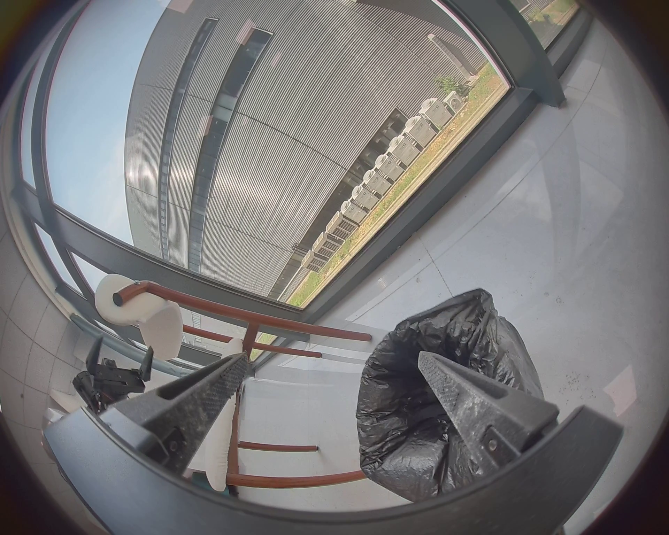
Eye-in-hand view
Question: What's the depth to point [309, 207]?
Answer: ~62.0 cm

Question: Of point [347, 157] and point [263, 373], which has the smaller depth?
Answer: point [347, 157]

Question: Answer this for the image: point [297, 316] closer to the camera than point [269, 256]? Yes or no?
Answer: no

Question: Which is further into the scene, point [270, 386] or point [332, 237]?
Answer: point [270, 386]

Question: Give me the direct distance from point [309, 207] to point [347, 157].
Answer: ~21.5 cm

